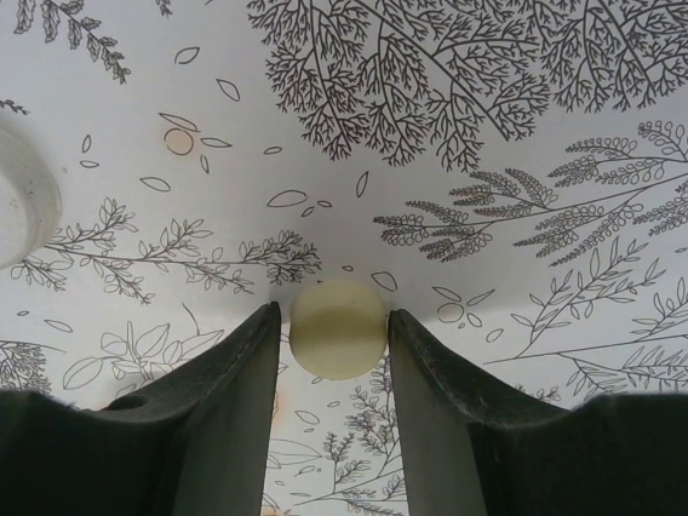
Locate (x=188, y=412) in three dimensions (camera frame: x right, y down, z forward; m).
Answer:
(-0.022, 0.022, 0.067)

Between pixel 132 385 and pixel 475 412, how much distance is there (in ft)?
0.443

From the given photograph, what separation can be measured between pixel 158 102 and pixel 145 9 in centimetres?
2.1

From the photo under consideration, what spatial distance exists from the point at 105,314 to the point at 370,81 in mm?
108

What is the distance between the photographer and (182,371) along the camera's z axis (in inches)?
3.63

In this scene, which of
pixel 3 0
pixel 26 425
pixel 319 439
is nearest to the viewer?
pixel 26 425

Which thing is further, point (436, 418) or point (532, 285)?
point (532, 285)

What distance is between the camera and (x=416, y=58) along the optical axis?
0.377 ft

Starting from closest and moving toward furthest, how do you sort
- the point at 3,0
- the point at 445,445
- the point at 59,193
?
the point at 445,445
the point at 3,0
the point at 59,193

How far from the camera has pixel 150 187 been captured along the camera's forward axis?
13.0 cm

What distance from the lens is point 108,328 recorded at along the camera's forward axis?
0.153m

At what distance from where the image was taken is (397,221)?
0.136 m

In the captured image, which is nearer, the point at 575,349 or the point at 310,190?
the point at 310,190

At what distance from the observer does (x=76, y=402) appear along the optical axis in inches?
6.66

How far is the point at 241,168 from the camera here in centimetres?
12.8

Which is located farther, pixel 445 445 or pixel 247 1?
pixel 247 1

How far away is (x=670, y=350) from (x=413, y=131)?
11.7cm

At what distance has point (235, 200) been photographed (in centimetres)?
13.2

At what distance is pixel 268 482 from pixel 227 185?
12.6 cm

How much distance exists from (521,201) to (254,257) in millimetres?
78

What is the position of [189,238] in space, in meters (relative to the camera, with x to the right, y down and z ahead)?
(-0.045, -0.006, 0.138)

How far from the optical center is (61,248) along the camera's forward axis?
0.139 m

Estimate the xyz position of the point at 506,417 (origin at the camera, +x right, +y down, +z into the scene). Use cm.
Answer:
(2.3, 2.2, 6.7)
